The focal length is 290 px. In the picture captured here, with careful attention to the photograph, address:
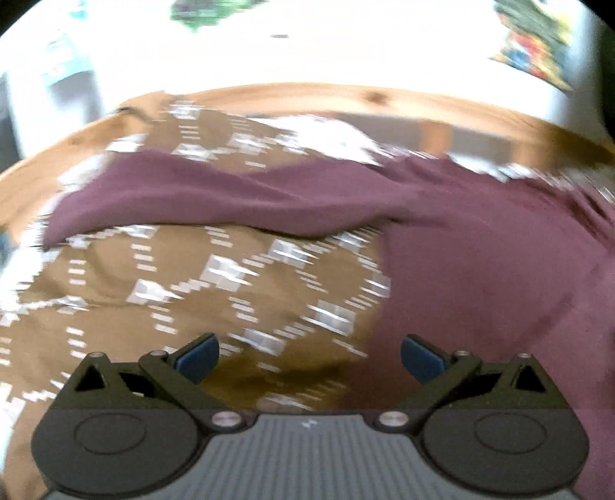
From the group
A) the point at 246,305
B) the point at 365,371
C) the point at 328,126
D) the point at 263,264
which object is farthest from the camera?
the point at 328,126

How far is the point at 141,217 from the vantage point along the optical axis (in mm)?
235

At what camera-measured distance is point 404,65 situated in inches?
15.76

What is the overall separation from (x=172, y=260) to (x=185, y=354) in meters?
0.17

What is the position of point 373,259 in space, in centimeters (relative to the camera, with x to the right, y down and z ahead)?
(7.0, -0.9, 31.1)

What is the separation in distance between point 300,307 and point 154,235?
15.6cm

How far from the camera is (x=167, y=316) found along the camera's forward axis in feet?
0.69

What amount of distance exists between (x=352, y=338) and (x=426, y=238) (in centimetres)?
14.6

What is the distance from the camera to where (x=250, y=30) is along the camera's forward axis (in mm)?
383

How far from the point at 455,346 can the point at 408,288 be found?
0.249 feet

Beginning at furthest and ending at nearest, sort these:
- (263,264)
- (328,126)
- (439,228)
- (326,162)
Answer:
(328,126) > (326,162) > (439,228) > (263,264)

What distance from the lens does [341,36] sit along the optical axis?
38.3 centimetres

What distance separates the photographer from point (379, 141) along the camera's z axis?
45.2 centimetres

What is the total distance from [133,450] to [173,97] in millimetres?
578

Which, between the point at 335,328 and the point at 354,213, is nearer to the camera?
the point at 335,328

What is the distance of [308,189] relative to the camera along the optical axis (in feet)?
1.05

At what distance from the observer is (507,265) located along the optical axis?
274mm

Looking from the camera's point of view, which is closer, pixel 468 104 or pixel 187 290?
pixel 187 290

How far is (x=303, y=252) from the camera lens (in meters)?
0.30

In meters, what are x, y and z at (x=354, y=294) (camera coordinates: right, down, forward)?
(0.044, 0.027, 0.279)

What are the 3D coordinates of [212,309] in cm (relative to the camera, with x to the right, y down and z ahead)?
(-8.5, 3.6, 23.6)

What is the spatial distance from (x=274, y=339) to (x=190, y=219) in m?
0.14

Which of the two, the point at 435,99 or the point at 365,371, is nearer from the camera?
the point at 365,371
